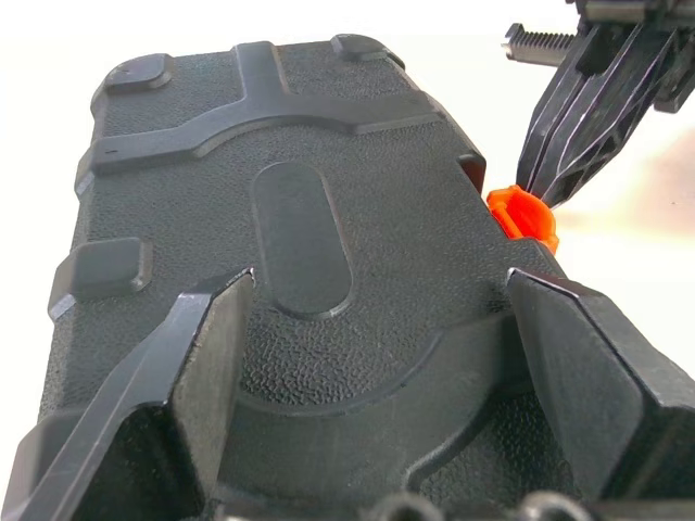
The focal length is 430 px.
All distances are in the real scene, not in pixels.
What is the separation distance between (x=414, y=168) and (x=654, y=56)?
86 millimetres

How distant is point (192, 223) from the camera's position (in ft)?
0.395

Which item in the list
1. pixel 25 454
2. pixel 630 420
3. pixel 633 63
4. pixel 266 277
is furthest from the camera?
pixel 633 63

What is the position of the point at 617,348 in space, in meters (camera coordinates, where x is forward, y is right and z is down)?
(0.065, 0.041, 0.013)

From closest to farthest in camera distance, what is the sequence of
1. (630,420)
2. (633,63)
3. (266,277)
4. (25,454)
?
(630,420) → (25,454) → (266,277) → (633,63)

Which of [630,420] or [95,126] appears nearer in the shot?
[630,420]

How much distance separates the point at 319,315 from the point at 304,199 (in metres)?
0.039

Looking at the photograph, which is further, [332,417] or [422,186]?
[422,186]

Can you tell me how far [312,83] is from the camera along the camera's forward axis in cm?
15.9

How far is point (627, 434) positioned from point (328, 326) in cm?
6.2

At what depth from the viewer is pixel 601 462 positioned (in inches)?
2.62

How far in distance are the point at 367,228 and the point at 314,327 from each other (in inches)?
1.34

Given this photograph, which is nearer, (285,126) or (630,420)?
(630,420)

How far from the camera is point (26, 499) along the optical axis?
74 millimetres

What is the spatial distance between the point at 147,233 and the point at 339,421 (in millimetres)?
74

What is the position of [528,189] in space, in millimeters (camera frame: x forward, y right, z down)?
(157, 66, -27)

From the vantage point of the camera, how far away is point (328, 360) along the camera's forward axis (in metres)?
0.097

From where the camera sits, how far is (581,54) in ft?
0.489

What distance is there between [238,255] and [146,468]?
0.206 feet

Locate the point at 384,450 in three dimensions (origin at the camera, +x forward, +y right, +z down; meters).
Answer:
(0.085, 0.007, 0.038)

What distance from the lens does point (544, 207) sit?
134 mm

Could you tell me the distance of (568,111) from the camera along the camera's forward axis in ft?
0.486

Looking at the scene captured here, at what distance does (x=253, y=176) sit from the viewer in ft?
0.431
